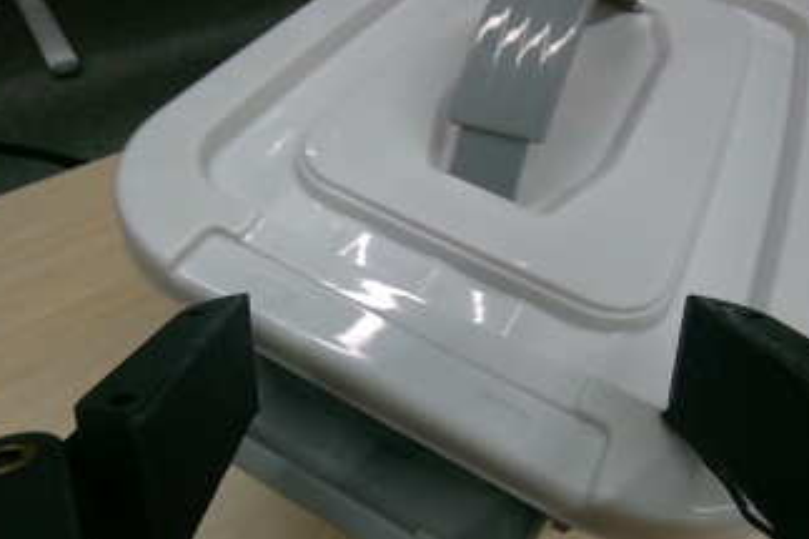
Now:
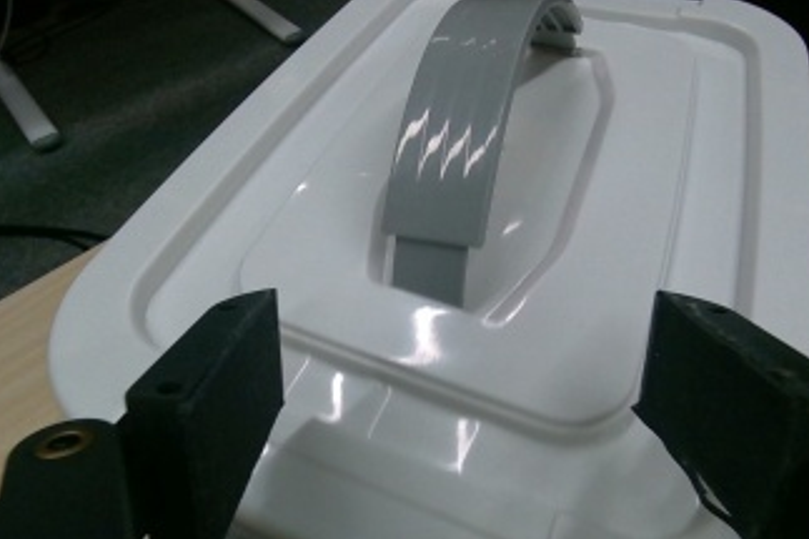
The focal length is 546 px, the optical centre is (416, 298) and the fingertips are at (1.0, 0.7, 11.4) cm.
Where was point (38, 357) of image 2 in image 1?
[56, 244]
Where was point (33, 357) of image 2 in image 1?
[51, 244]
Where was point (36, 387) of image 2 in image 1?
[54, 271]
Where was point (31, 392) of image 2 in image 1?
[49, 275]
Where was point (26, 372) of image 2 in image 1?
[46, 256]
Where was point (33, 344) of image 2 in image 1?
[50, 232]
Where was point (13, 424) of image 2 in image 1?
[30, 302]
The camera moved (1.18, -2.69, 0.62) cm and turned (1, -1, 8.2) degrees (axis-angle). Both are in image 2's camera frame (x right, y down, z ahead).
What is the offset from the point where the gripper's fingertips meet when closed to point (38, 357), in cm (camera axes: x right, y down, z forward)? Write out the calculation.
In image 1: (56, 244)
Lens distortion: small
With the camera's turn undone = (56, 244) rotated by (-1, 1, -8.2) degrees = (66, 305)
Shift in y = 305 − 357 = -52 px
Pixels from centre = 305 − 298 = 7 px
Depth = (focal length × move down − pixels from centre × move ahead) ÷ shift = (546 × (-2.69) − 7 × 0.62) ÷ (-52) = (-1468.74 − 4.34) ÷ (-52) = -1473.08 ÷ (-52) = 28.3 cm
Right of the camera ≈ -19.8 cm
Down from the camera ≈ 3.1 cm
Offset = (right, down, depth) − fingertips = (-19.8, 3.1, 28.3) − (1.0, 0.7, 11.4) = (-20.8, 2.4, 16.9) cm
Between the fingers? no
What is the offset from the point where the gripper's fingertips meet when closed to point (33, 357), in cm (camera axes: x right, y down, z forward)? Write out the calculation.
In image 1: (51, 244)
Lens distortion: small
With the camera's turn undone = (51, 244) rotated by (-1, 1, -8.2) degrees = (62, 305)
Shift in y = 305 − 357 = -52 px
Pixels from centre = 305 − 298 = 7 px
Depth = (focal length × move down − pixels from centre × move ahead) ÷ shift = (546 × (-2.69) − 7 × 0.62) ÷ (-52) = (-1468.74 − 4.34) ÷ (-52) = -1473.08 ÷ (-52) = 28.3 cm
Right of the camera ≈ -20.0 cm
Down from the camera ≈ 3.1 cm
Offset = (right, down, depth) − fingertips = (-20.0, 3.1, 28.3) − (1.0, 0.7, 11.4) = (-21.0, 2.4, 16.9) cm
Between the fingers? no
